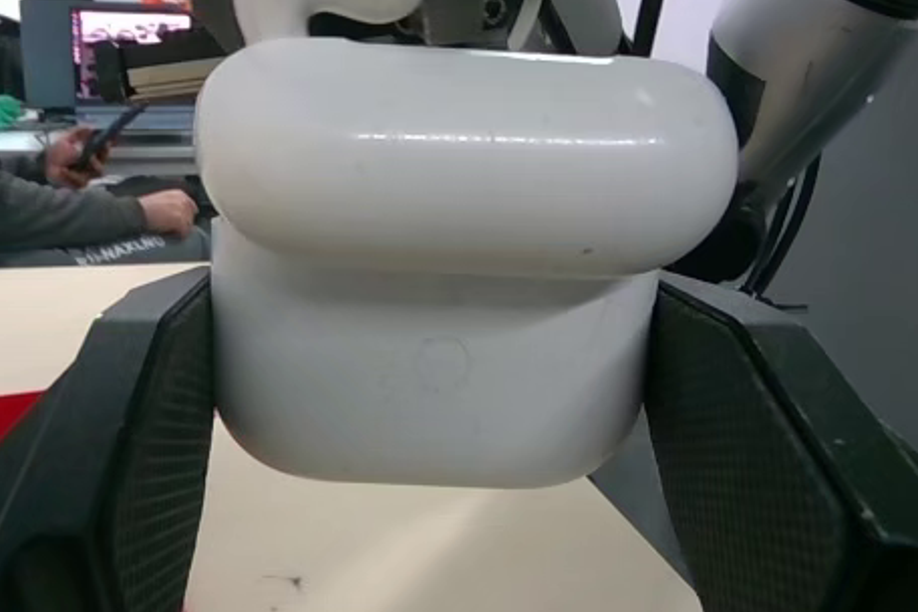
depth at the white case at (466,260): 8.0 centimetres
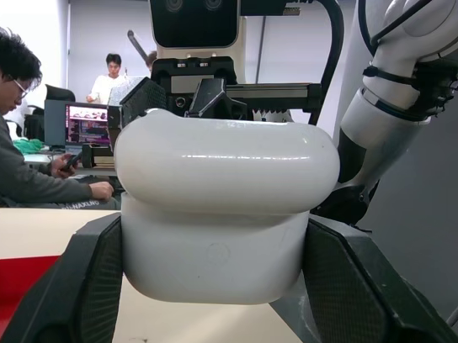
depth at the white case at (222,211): 8.1 centimetres
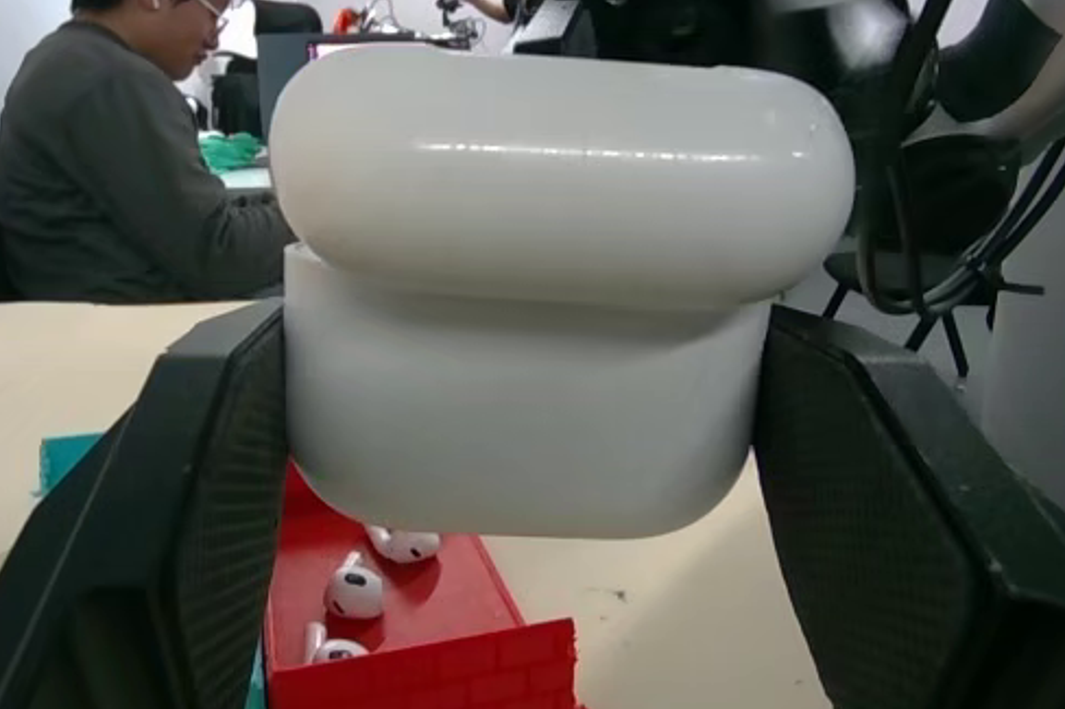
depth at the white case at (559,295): 8.3 centimetres
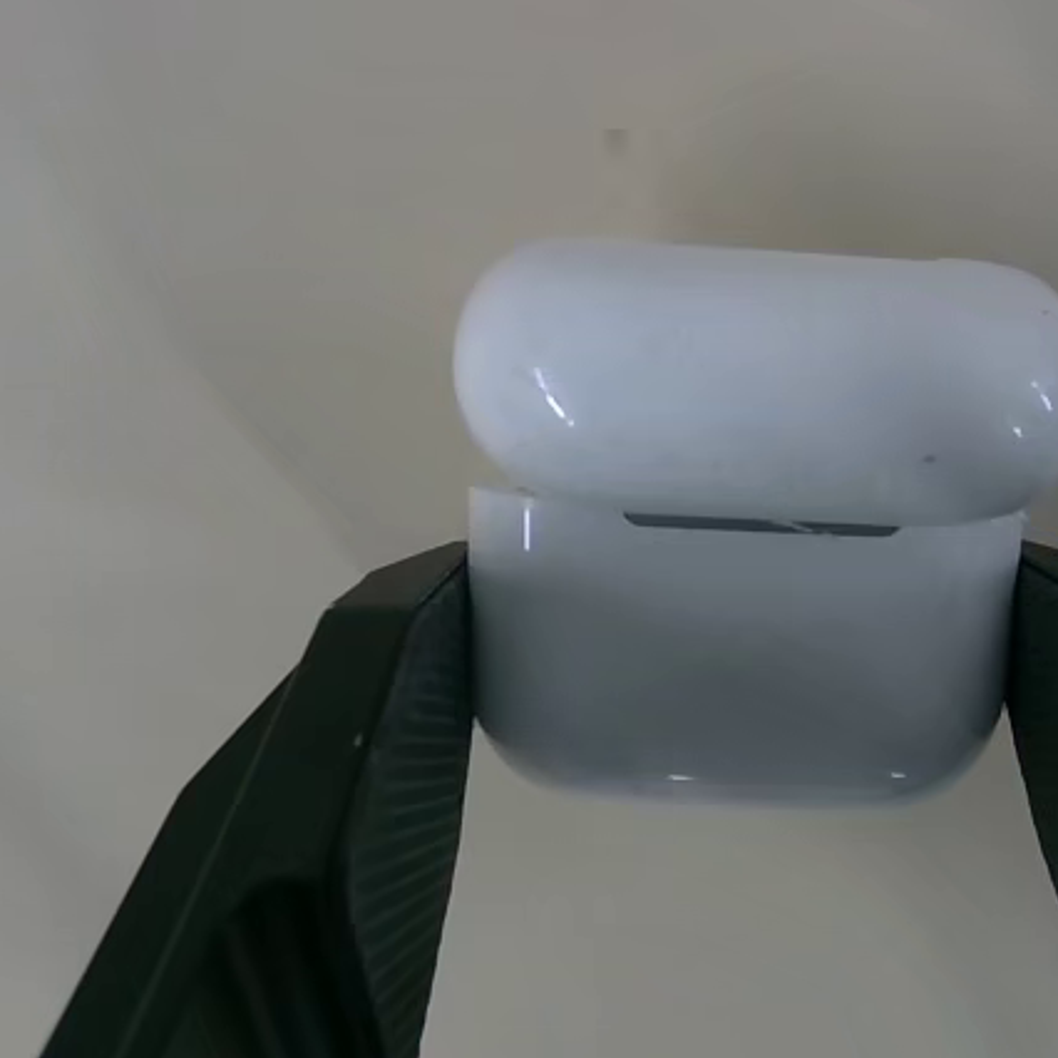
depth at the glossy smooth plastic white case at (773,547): 8.2 centimetres
